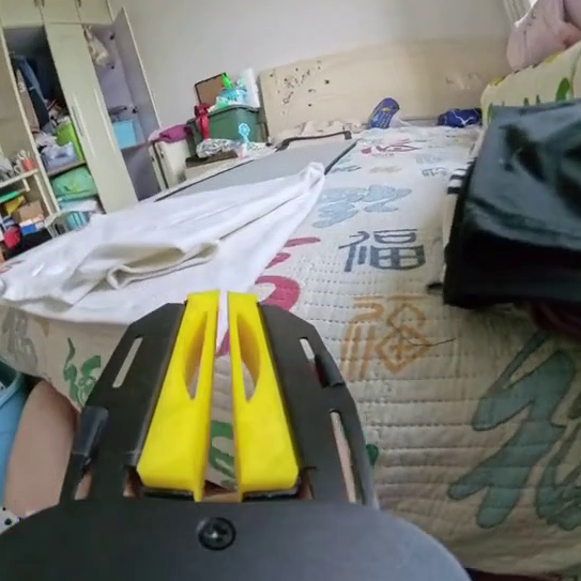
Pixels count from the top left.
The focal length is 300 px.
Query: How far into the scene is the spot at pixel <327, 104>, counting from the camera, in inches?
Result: Around 106.1 in.
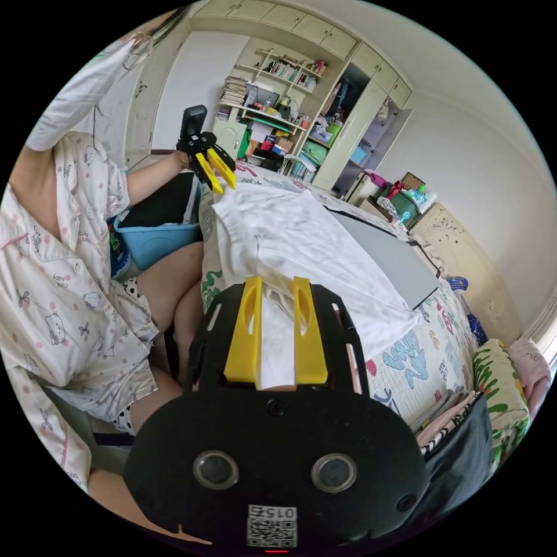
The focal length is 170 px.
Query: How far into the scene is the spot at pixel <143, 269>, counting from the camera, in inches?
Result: Around 33.0 in.
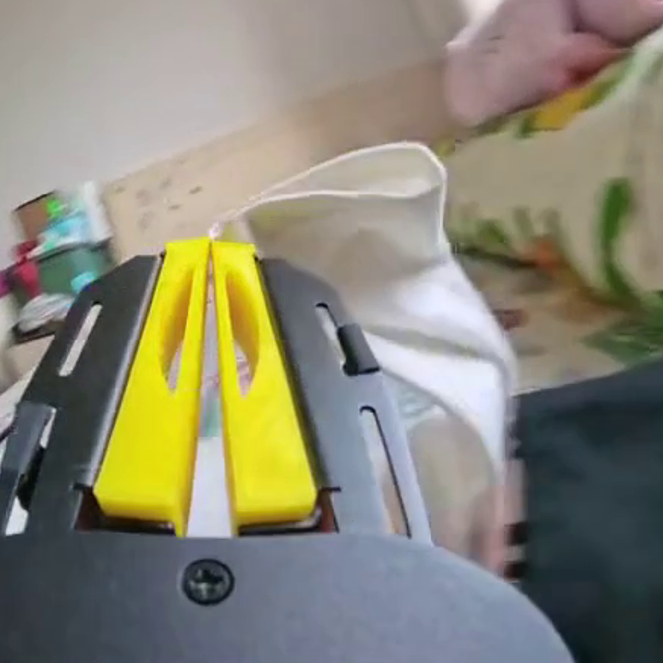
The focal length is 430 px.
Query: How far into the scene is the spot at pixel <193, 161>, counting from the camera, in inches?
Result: Around 104.3 in.
